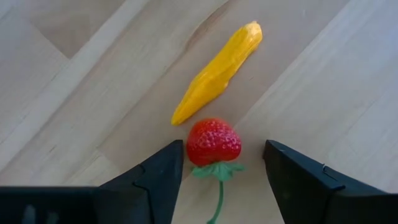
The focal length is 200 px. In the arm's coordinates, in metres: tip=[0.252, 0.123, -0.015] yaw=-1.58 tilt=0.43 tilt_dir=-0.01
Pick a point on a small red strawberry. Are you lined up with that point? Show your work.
Small red strawberry: at (212, 143)
Where the gripper would land: (219, 149)
Offset right in the image ≈ -0.004 m
Offset up in the image ≈ 0.005 m
Image right, in the arm's axes = (cos(yaw), sin(yaw)) = (cos(-1.58), sin(-1.58)) = (-0.009, -1.000)
Image up, in the arm's axes = (-sin(yaw), cos(yaw)) = (1.000, -0.009)
Move = offset right · image right + offset up · image up = -0.004 · (-0.009, -1.000) + 0.005 · (1.000, -0.009) = (0.005, 0.004) m
Target = tip + move = (0.252, 0.123) + (0.005, 0.004) = (0.257, 0.127) m
Length of the move = √(0.005² + 0.004²) = 0.006 m
Lined up (within 0.02 m)? 0.006 < 0.02, so yes
